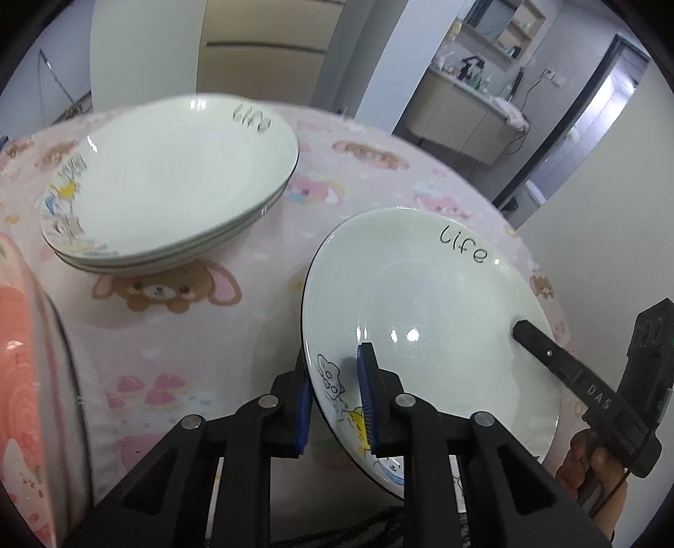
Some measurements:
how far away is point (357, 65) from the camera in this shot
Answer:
The depth is 103.6 centimetres.
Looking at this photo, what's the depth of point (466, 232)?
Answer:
Roughly 18.8 centimetres.
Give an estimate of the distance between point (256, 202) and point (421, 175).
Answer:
Roughly 23.1 centimetres.
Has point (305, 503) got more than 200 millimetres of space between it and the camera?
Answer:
no
